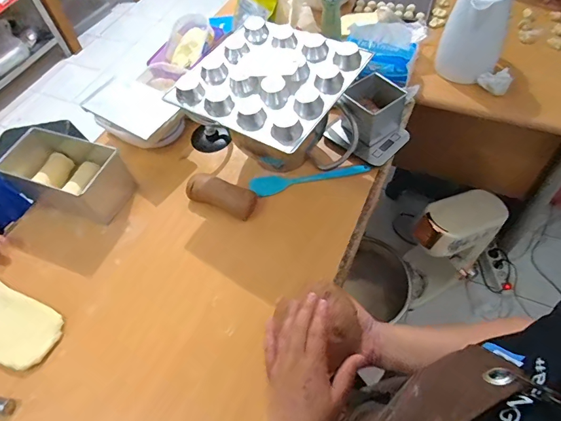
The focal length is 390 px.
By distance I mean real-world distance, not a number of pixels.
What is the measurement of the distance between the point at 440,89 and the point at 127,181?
0.793 m

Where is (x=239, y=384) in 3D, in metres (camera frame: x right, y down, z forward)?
(-0.069, 0.292, 0.669)

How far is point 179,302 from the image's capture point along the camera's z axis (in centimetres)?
74.6

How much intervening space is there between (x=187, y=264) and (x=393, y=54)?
0.685 meters

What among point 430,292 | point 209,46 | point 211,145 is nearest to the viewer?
point 211,145

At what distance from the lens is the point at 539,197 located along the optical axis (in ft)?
5.039

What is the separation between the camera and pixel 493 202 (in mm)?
1166

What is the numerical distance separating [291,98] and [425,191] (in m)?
1.077

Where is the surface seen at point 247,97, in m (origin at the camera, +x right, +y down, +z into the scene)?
(-0.062, -0.211, 0.714)

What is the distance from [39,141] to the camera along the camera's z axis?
2.937ft

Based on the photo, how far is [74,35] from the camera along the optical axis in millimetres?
2402

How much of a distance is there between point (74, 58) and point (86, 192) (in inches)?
80.12

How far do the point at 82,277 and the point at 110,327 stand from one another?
13.0 cm

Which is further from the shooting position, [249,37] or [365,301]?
[365,301]

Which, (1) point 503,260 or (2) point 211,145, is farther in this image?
(1) point 503,260

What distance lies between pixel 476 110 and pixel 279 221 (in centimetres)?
56.4

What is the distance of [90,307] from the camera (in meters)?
0.758

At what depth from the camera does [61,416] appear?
645 millimetres

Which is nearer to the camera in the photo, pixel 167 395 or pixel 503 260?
pixel 167 395

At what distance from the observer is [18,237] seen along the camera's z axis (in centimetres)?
85.1

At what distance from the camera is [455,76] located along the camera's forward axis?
1.080 m

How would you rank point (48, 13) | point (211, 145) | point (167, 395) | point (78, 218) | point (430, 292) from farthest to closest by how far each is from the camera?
point (48, 13) > point (430, 292) > point (211, 145) > point (78, 218) > point (167, 395)

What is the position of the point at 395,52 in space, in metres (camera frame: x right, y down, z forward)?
(0.280, -0.384, 0.924)
